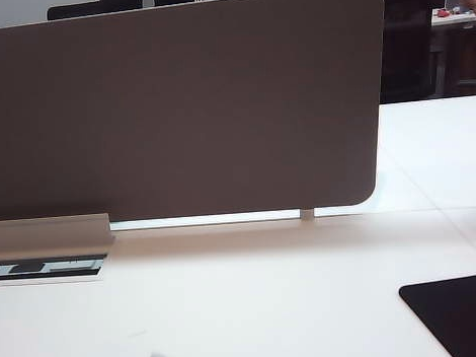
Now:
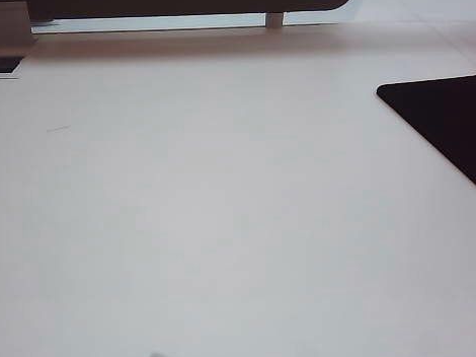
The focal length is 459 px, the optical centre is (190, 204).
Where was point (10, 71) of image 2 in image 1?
[96, 273]
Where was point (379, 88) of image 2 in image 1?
[401, 289]
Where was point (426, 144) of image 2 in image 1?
[442, 351]
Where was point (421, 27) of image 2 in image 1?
[436, 217]
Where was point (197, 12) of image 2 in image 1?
[243, 212]
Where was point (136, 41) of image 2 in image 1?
[193, 236]
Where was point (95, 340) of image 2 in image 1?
out of view
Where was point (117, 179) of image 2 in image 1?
out of view
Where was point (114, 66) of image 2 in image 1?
[178, 265]
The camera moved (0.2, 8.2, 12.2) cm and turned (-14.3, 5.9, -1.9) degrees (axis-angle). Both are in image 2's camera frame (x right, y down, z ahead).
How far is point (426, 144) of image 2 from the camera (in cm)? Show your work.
Match in image 1: (442, 351)
Lens distortion: small
Corrected for the turn = (442, 351) rotated by (14.3, -5.9, 1.9) degrees = (371, 234)
Disparity in y = 234 - 144 = 90 px
Pixels from centre = 234 - 204 = 30 px
Depth = (focal length * move down - pixels from centre * move ahead) / disparity = (459 * 8.2 - 30 * 12.2) / 90 = (3763.8 - 366) / 90 = 3397.8 / 90 = 37.8 cm
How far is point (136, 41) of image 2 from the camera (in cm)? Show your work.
Match in image 1: (193, 236)
Lens distortion: small
Corrected for the turn = (193, 236) rotated by (14.3, -5.9, 1.9) degrees = (146, 120)
Disparity in y = 120 - 41 = 79 px
Pixels from centre = 120 - 204 = -84 px
Depth = (focal length * move down - pixels from centre * move ahead) / disparity = (459 * 8.2 - (-84) * 12.2) / 79 = (3763.8 - (-1024.8)) / 79 = 4788.6 / 79 = 60.6 cm
